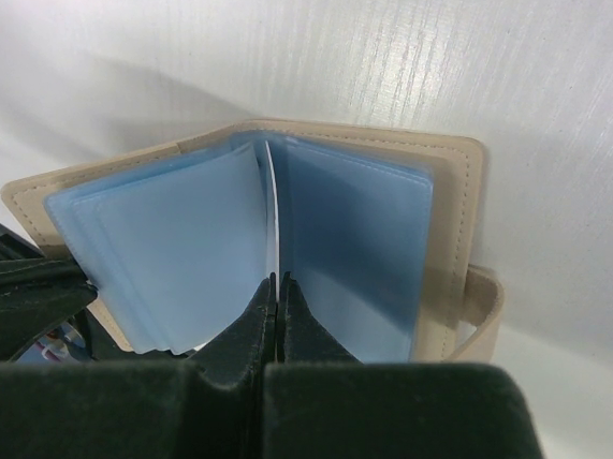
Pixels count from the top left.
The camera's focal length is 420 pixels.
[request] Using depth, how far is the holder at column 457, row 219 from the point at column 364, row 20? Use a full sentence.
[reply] Going straight from the holder at column 457, row 219 to the point at column 364, row 20 covers 0.061 m.
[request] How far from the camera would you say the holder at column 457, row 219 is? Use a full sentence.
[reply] In camera coordinates, the holder at column 457, row 219 has a depth of 0.124 m.
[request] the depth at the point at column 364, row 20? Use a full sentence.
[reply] The camera is separated from the point at column 364, row 20 by 0.111 m.
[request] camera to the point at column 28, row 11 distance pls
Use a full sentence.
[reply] The picture puts the point at column 28, row 11 at a depth of 0.176 m.
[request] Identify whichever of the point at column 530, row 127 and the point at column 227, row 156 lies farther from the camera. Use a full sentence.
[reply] Of the point at column 530, row 127 and the point at column 227, row 156, the one farther from the camera is the point at column 227, row 156.
